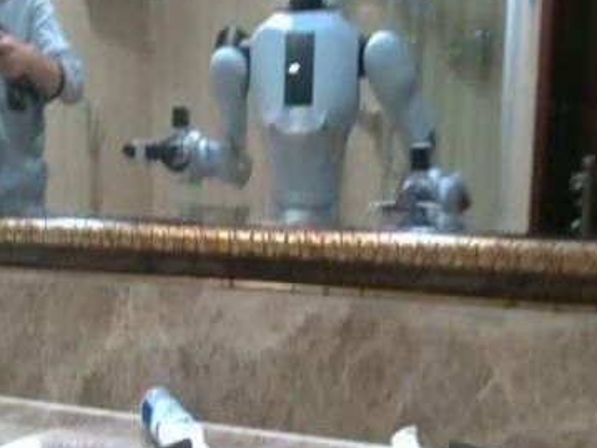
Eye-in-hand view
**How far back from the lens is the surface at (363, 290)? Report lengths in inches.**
About 22.8 inches.

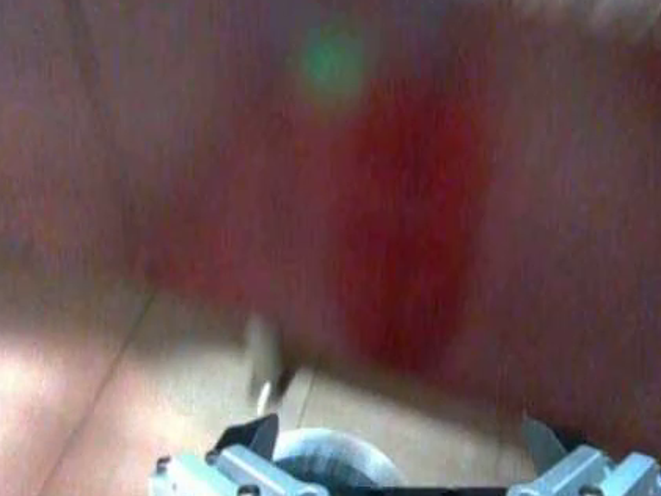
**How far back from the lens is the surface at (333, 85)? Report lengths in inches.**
About 15.6 inches.

